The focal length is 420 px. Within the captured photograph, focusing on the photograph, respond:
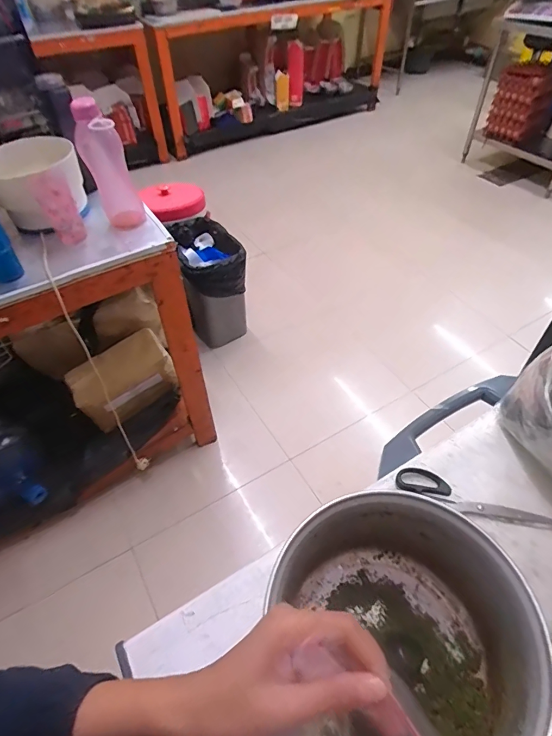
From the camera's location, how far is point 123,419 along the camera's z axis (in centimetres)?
143.6

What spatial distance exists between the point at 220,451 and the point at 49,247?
2.824ft

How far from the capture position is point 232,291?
1.698 m

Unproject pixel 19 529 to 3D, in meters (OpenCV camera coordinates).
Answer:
(-0.772, 0.487, 1.271)

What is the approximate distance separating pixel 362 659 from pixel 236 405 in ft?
4.893

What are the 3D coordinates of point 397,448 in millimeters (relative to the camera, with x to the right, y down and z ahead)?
(182, 120, 631)

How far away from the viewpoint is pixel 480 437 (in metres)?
0.626

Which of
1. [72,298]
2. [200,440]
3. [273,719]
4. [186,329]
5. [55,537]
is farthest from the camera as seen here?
[200,440]

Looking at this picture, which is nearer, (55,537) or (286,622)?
(286,622)

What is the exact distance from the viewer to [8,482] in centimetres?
117.5

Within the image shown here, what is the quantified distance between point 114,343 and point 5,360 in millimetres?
331

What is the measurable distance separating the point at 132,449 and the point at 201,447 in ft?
0.805

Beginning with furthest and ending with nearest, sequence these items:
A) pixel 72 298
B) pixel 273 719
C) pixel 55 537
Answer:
pixel 55 537 → pixel 72 298 → pixel 273 719

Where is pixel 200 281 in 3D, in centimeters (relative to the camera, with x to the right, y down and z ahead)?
(-28.3, -32.4, 158.5)

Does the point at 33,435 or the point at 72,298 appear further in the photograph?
the point at 33,435

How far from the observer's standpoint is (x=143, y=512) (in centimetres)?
140.5

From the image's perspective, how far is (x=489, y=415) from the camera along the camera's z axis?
2.157 ft

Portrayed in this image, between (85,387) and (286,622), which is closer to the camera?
(286,622)

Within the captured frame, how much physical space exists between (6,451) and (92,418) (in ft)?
0.829

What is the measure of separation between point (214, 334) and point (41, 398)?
0.709m

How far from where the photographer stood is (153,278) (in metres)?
1.035

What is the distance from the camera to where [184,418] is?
4.737ft

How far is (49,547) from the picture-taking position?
1284 mm
